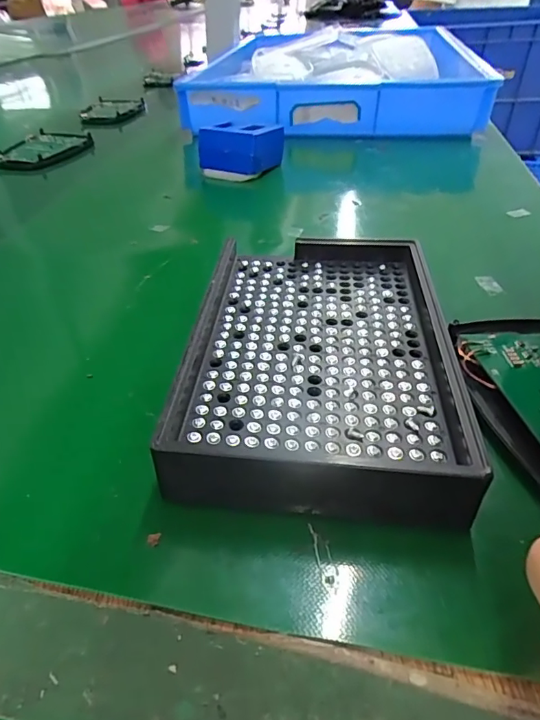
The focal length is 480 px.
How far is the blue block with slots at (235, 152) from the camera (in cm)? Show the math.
Endpoints: (197, 152), (283, 152)
True size ≈ 6.6 cm
Apparent size = 283 - 197 = 86 px
Depth = focal length * true size / apparent size = 480 * 6.6 / 86 = 36.8 cm
